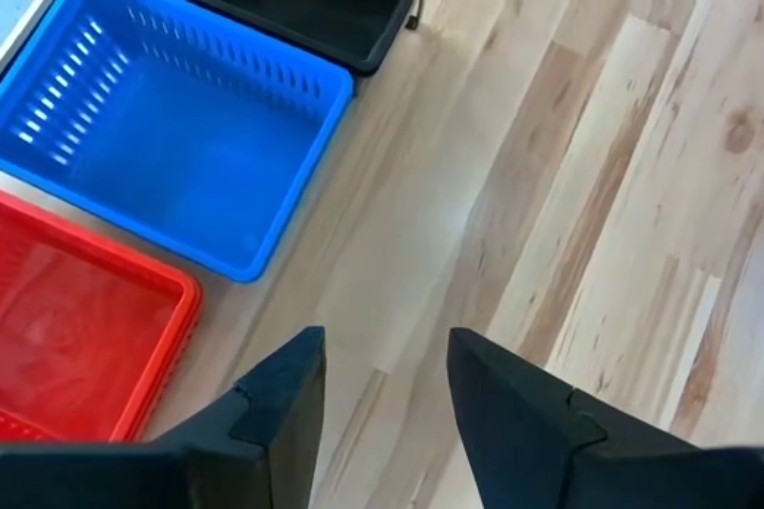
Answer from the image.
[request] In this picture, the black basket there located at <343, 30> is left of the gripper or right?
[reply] Left
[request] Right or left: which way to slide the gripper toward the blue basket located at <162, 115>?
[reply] Left
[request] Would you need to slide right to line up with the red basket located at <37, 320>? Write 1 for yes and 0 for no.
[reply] 0
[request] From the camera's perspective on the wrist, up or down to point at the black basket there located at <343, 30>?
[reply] Up
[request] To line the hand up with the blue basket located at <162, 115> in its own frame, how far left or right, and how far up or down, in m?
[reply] 0.129 m to the left and 0.045 m up
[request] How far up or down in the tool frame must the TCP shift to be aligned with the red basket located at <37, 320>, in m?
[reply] 0.071 m down
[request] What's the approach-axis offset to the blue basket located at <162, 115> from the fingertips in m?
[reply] ~0.210 m
